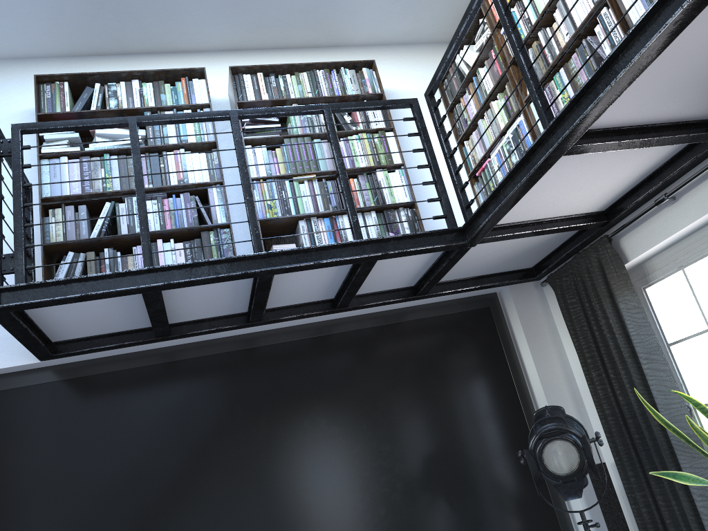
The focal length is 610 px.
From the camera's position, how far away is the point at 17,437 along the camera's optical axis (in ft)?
10.9

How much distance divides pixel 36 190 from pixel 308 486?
7.96ft

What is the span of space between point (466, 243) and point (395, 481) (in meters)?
1.52

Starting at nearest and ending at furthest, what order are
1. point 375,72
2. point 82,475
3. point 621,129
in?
1. point 621,129
2. point 82,475
3. point 375,72

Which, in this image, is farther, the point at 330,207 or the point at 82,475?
the point at 330,207

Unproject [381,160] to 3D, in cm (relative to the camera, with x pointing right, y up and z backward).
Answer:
(18, 53, -407)

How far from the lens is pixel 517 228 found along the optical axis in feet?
10.8

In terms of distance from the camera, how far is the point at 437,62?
4.89 metres

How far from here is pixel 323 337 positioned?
3.90m

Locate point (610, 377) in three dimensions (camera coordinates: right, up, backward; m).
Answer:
(1.45, -0.78, -3.47)

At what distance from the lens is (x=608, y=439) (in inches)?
140

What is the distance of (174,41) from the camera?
169 inches

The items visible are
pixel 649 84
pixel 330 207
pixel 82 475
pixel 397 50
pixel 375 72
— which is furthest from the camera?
pixel 397 50

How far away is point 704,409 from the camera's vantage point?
2972mm

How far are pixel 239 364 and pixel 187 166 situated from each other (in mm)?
1253

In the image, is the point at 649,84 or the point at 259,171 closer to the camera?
the point at 649,84

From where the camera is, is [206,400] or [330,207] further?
[330,207]

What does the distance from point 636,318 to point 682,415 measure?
523 millimetres

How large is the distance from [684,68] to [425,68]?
2.84 m

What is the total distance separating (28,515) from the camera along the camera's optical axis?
318 cm

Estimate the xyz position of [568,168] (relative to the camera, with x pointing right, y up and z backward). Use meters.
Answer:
(0.97, 0.33, -2.76)

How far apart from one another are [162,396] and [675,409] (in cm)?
278

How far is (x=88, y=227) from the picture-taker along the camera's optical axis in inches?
138
